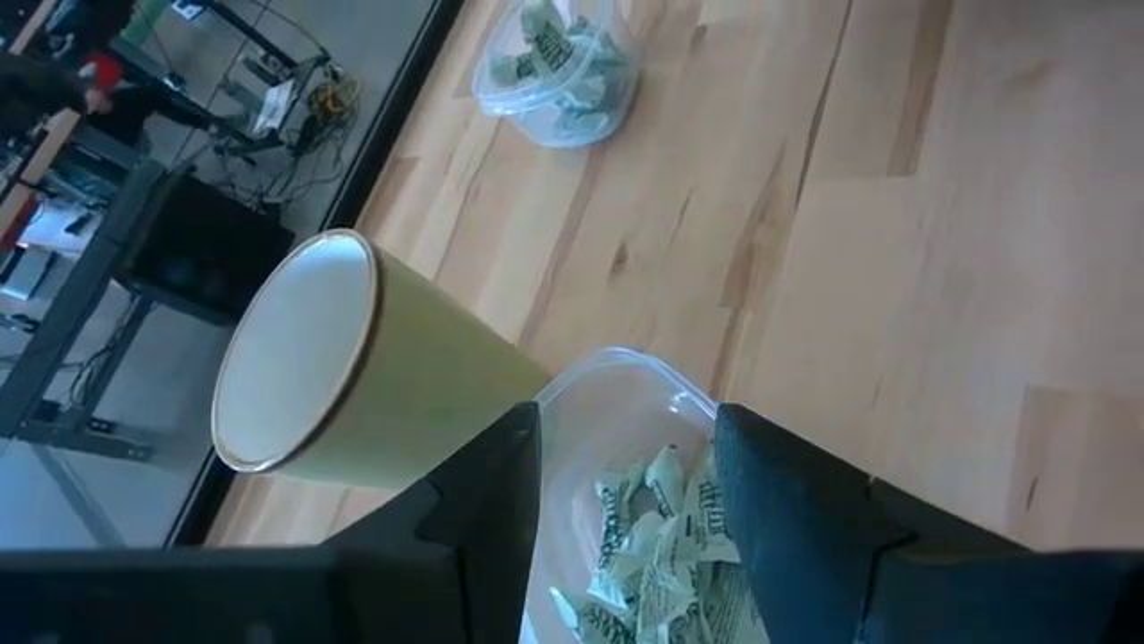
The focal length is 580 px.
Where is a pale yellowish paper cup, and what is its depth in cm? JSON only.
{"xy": [370, 376], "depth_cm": 18.8}
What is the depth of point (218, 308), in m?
2.317
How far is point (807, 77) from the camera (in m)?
0.274
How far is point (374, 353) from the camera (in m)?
0.188
